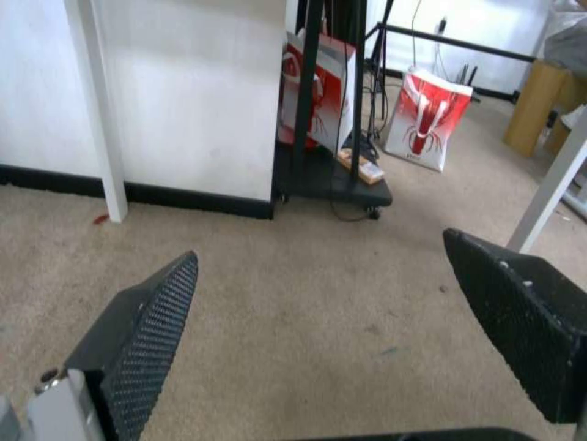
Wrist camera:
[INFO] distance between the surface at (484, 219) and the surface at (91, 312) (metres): 1.33
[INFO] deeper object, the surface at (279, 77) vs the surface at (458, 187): surface at (458, 187)
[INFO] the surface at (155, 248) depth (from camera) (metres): 0.78
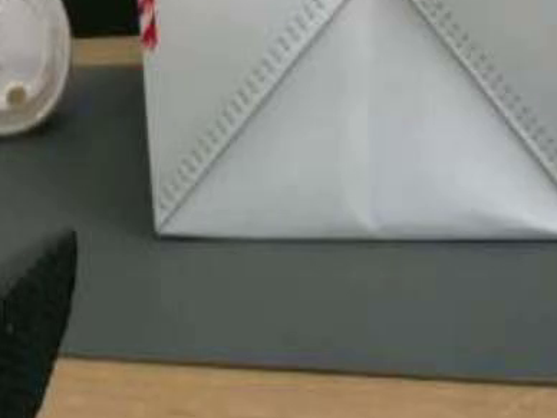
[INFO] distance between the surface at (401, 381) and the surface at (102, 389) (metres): 0.09
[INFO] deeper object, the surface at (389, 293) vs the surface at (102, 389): surface at (389, 293)
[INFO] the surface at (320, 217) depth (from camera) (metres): 0.30
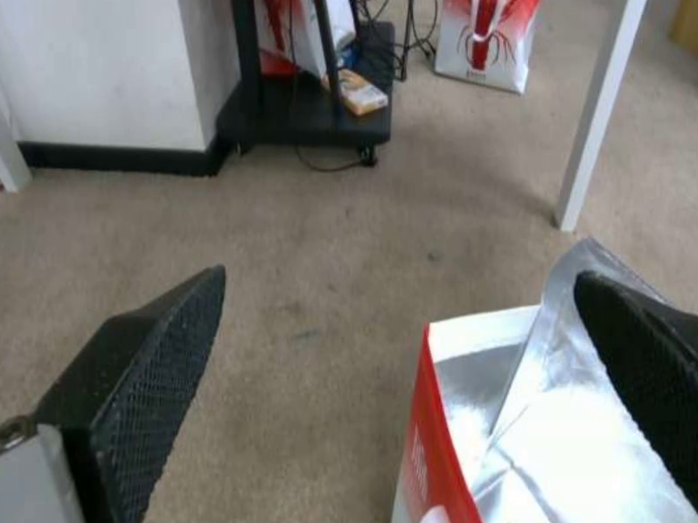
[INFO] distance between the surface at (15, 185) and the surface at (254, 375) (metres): 0.73
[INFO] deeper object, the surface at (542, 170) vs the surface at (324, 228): surface at (542, 170)
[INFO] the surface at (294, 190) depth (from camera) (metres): 0.97
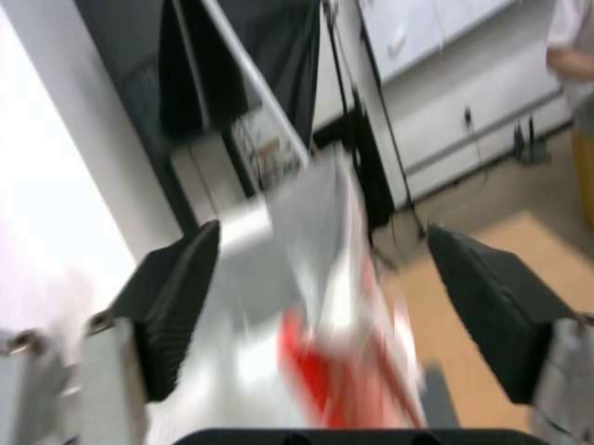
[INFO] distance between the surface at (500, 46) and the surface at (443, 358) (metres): 2.54
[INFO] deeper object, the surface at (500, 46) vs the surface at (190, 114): surface at (500, 46)
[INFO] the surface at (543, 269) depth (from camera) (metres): 0.47
